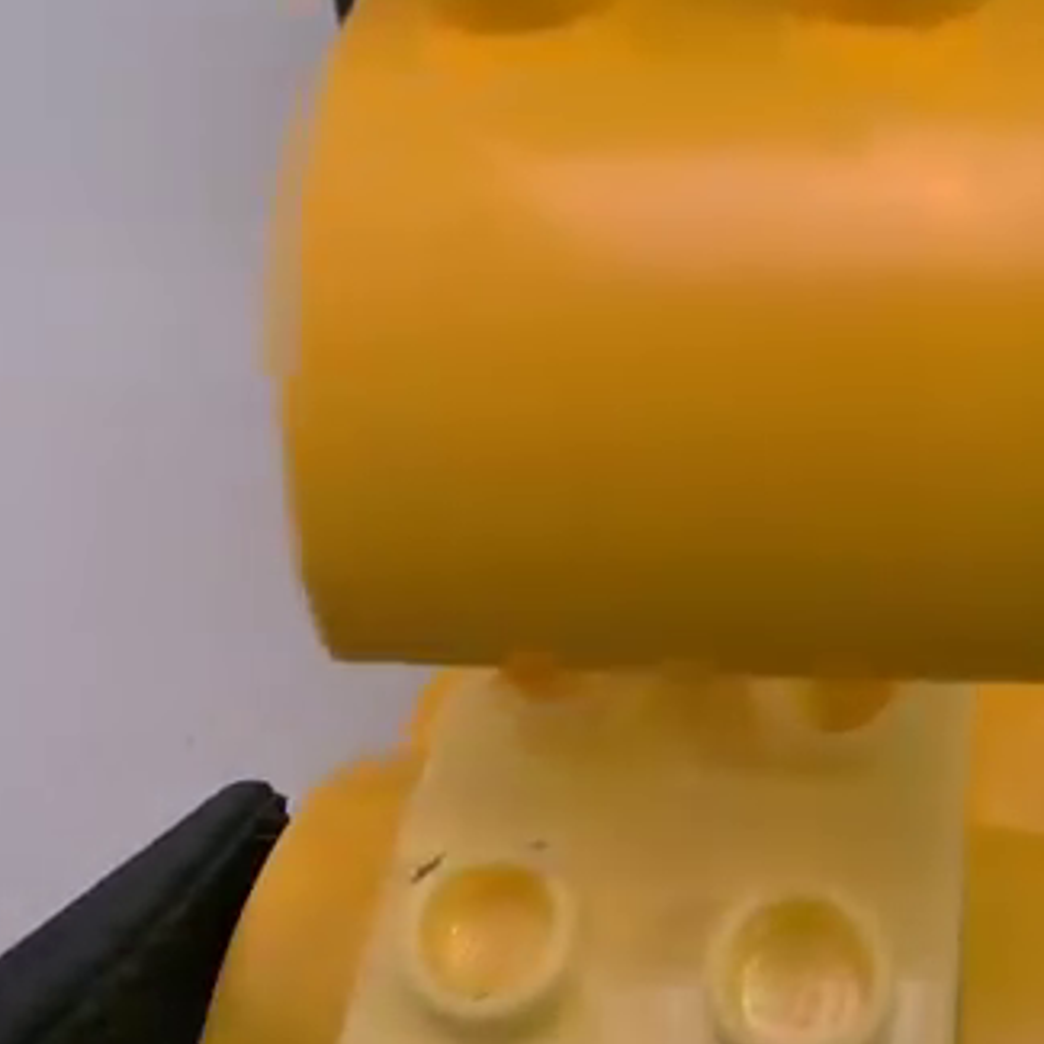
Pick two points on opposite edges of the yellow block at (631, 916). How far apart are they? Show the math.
True size ≈ 2.8 cm
Opposite edges: (379, 907), (960, 928)
Size in pixels = √((960 − 379)² + (928 − 907)²) = 581 px
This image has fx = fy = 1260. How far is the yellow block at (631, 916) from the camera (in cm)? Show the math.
Depth = focal length × true size / size in pixels = 1260 × 2.8 / 581 = 6.1 cm
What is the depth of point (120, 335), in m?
0.159
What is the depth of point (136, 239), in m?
0.171
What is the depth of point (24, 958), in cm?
6.5
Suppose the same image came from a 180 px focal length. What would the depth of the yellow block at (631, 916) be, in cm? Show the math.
Depth = focal length × true size / size in pixels = 180 × 2.8 / 581 = 0.9 cm
